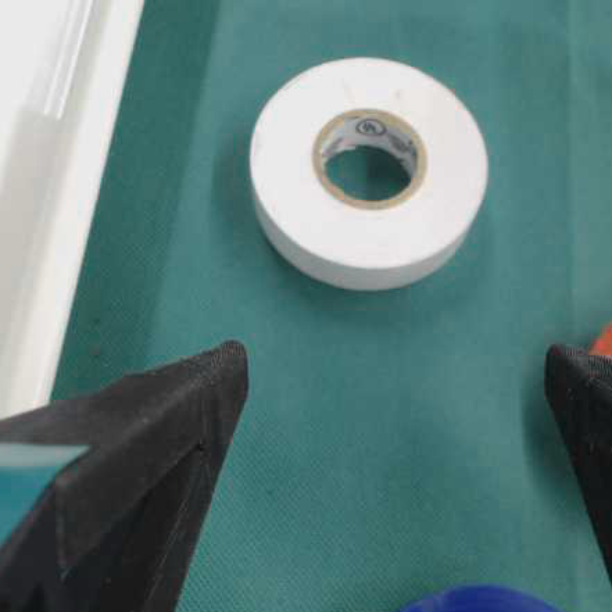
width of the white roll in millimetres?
73 millimetres
